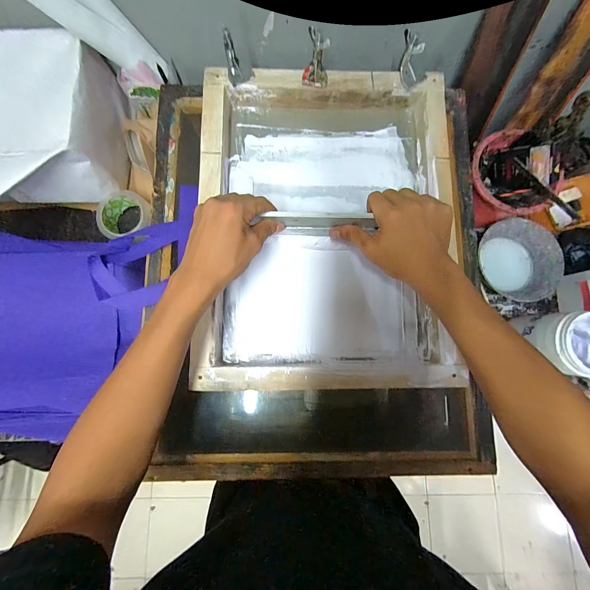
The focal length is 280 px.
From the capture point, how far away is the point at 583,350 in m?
0.45

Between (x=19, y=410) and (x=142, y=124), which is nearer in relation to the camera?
(x=142, y=124)

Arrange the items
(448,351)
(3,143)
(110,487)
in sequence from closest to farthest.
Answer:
(110,487) → (448,351) → (3,143)

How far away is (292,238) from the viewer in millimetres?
404

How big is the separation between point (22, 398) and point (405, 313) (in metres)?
0.75

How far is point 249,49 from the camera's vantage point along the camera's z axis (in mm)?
502

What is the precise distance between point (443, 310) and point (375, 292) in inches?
4.93

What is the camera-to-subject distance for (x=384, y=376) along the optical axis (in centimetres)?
36.0

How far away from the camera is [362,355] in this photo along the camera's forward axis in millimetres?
402

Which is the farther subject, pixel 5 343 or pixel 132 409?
pixel 5 343

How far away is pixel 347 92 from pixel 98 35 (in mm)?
409

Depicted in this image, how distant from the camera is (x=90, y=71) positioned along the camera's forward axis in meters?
0.47

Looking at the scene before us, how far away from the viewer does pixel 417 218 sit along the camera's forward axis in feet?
0.98

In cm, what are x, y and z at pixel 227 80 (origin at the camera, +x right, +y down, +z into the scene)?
(-9.9, -31.5, 40.7)

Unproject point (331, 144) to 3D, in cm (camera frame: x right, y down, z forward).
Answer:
(5.7, -23.7, 43.6)

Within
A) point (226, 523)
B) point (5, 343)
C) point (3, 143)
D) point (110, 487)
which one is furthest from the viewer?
point (5, 343)

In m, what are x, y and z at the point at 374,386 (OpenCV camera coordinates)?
(0.102, 0.118, 0.357)

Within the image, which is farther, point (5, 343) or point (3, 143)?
point (5, 343)

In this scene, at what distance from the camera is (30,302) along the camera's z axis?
21.77 inches

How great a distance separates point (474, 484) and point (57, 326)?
1622 mm

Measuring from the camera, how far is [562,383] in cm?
24.6

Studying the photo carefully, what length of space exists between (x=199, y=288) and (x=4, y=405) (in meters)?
0.58

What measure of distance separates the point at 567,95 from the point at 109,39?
80.8 cm
